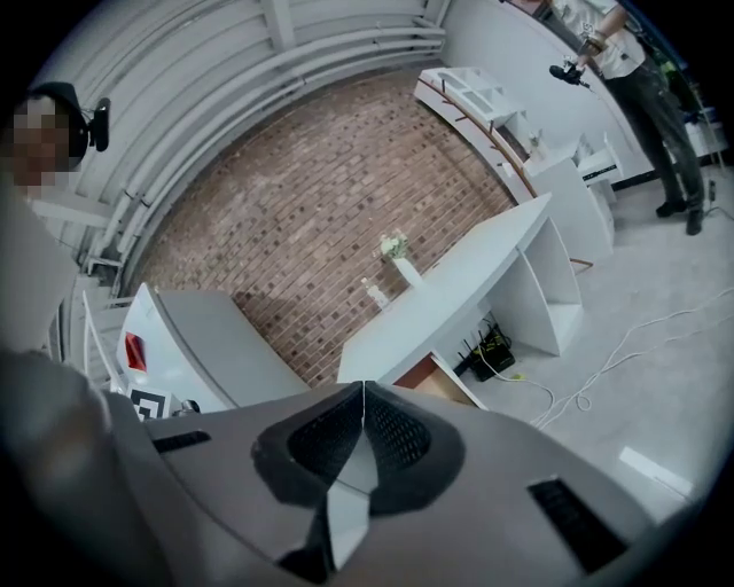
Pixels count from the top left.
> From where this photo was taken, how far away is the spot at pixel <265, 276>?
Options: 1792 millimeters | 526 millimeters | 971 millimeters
971 millimeters
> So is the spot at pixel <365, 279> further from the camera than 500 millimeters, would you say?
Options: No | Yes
Yes
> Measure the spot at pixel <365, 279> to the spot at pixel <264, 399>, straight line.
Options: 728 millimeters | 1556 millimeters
728 millimeters
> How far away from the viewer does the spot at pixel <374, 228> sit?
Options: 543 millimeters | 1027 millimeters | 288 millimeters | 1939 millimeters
1027 millimeters
